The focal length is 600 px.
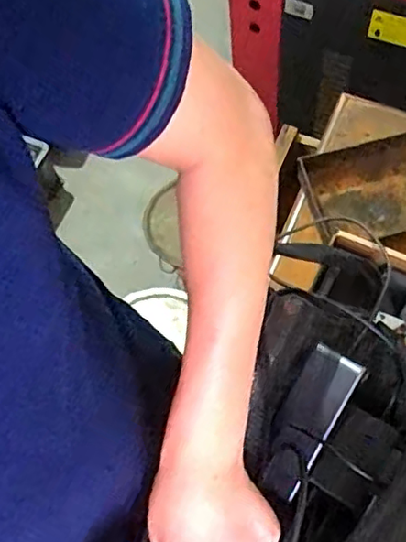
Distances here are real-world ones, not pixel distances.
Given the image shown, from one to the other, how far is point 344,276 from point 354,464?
17.7 centimetres

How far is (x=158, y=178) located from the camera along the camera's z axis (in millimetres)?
1477

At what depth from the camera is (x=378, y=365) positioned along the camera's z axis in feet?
1.677

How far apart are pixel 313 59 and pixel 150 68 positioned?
0.871 meters

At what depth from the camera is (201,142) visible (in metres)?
0.332

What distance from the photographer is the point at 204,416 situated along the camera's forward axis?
0.380 meters

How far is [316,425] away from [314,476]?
0.131 ft

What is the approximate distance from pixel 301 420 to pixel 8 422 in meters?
0.247

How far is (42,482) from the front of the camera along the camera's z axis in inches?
13.39

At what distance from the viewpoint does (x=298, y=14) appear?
1005 mm

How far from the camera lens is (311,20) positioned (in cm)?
100.3

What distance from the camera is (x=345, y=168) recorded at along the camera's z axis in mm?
698

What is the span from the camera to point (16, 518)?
1.092ft

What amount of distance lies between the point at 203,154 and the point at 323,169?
395 mm

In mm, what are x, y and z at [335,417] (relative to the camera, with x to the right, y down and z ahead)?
(109, 118, 472)

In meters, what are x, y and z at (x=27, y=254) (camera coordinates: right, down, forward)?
(-0.082, -0.007, 0.298)

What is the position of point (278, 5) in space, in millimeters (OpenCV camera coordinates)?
(133, -456, 1025)

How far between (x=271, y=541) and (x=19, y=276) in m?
0.234
